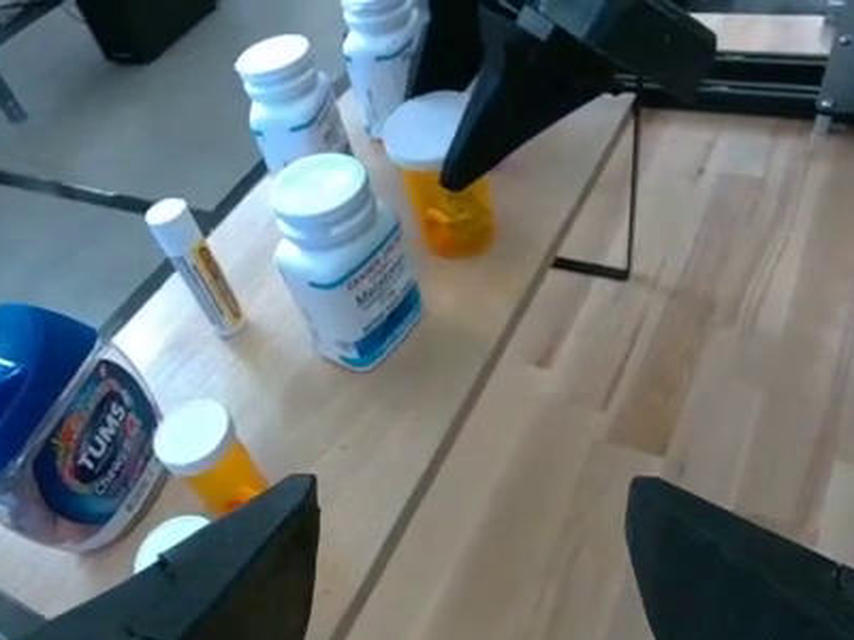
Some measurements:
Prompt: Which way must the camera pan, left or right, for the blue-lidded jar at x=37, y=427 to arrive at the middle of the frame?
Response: Left

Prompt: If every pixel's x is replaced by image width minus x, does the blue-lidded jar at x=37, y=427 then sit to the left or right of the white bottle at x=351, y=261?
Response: Right

